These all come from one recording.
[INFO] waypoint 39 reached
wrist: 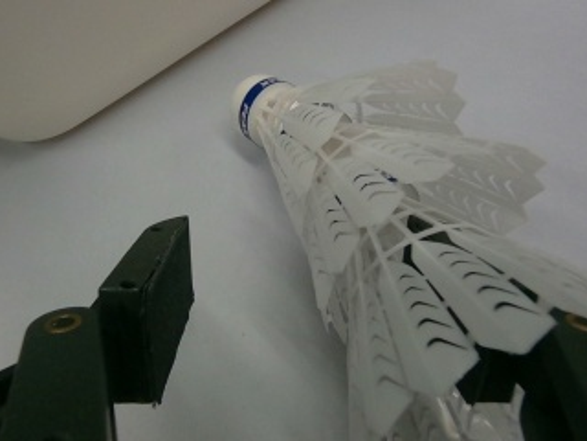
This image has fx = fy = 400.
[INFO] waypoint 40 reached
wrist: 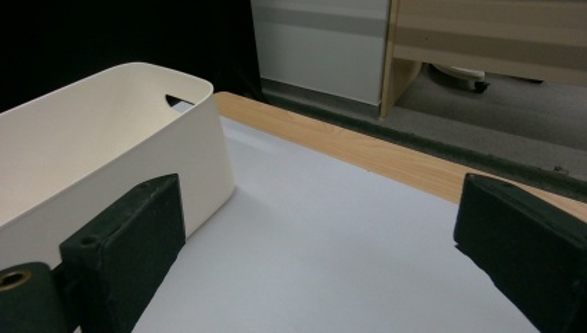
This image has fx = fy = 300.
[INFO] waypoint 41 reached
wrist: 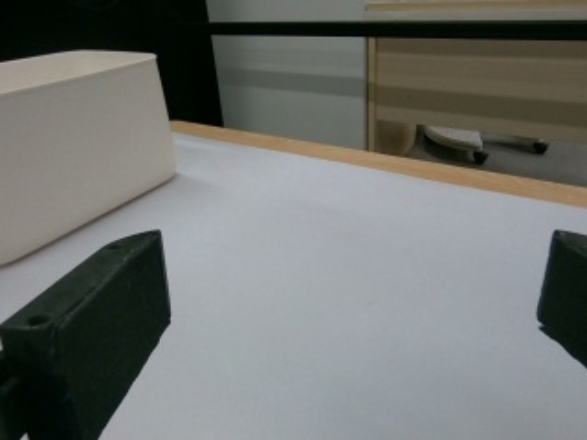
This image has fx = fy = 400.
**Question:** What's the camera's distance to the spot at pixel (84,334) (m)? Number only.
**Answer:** 0.066

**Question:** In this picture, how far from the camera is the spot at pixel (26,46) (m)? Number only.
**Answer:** 1.107

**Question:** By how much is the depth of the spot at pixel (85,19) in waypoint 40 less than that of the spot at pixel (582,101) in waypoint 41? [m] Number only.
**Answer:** 0.253

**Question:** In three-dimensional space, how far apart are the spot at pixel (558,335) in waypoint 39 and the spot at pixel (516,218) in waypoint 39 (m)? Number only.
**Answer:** 0.081

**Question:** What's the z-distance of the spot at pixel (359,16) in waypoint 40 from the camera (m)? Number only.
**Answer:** 1.292

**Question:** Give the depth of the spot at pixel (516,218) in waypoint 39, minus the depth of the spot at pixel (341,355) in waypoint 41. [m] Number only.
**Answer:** -0.120

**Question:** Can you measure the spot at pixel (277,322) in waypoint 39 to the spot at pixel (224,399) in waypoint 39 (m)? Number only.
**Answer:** 0.027

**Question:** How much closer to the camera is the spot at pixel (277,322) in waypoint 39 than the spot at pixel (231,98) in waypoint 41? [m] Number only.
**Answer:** 1.731

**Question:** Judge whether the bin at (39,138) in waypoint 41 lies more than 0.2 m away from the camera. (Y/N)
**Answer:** Y

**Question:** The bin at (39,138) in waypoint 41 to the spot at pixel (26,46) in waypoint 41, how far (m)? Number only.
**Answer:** 0.970

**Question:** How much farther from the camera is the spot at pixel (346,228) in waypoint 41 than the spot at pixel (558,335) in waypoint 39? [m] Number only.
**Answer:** 0.322

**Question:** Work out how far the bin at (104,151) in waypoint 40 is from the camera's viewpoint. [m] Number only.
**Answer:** 0.398

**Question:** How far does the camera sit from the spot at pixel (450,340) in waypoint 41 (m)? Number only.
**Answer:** 0.261

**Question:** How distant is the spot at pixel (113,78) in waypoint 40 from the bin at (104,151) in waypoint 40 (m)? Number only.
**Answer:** 0.097

